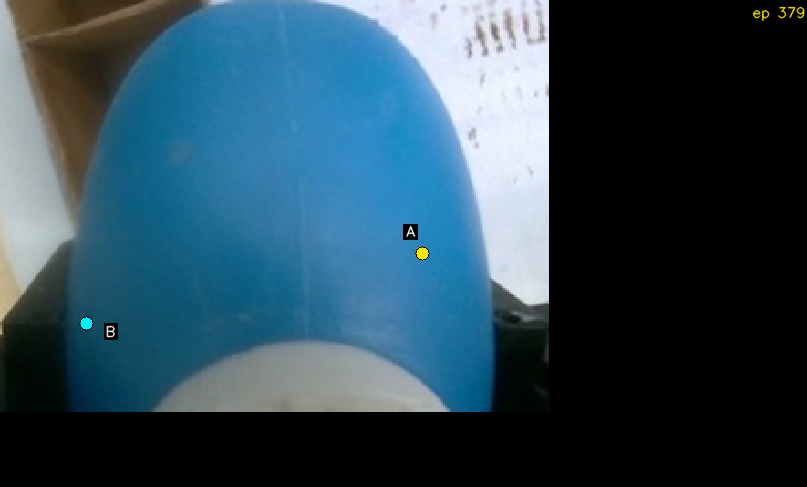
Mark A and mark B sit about 48 mm from each other.
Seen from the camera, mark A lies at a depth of 73 mm.
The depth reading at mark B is 70 mm.
